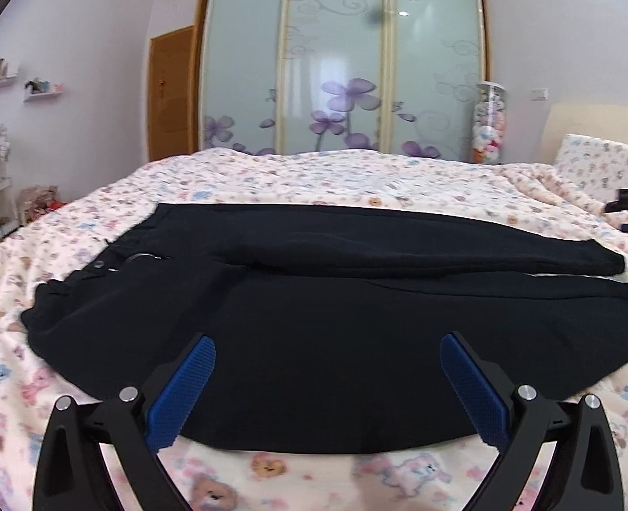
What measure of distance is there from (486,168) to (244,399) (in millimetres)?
1218

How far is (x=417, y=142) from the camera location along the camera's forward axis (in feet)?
6.511

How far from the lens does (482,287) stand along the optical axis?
26.0 centimetres

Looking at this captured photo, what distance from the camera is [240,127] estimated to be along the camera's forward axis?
6.779ft

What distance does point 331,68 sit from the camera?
1.796 metres

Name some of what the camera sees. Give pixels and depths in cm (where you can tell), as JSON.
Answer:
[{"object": "bed", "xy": [285, 178]}, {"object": "teddy-bear-print blanket", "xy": [374, 481], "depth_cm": 10.1}, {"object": "wardrobe", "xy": [343, 67], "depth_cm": 178.1}]

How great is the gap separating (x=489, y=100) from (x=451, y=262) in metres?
2.050

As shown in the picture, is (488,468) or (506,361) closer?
(488,468)

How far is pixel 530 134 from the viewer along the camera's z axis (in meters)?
1.266

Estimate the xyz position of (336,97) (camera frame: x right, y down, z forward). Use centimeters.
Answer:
(16.1, -124.4, 190.0)

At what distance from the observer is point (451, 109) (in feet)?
5.975

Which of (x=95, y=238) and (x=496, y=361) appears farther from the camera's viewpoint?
(x=95, y=238)

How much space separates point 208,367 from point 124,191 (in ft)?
2.371

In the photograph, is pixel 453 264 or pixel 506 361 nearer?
pixel 506 361

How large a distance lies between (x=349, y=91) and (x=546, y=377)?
2219 mm

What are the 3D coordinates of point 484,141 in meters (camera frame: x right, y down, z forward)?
(1.272, -0.875, 1.647)

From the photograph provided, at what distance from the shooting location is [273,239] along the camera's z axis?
30.9 cm

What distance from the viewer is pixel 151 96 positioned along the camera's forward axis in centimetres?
242.3
